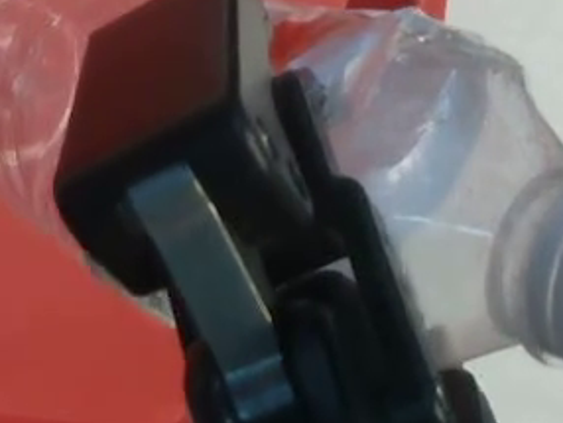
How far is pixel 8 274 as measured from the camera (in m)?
0.408

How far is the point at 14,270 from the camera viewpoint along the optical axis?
40.9cm

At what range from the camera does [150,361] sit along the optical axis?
0.456 metres

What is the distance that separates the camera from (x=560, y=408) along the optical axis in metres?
0.630

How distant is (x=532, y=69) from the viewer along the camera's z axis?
53.8 cm

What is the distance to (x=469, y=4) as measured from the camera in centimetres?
50.4

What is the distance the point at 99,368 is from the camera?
1.453 ft
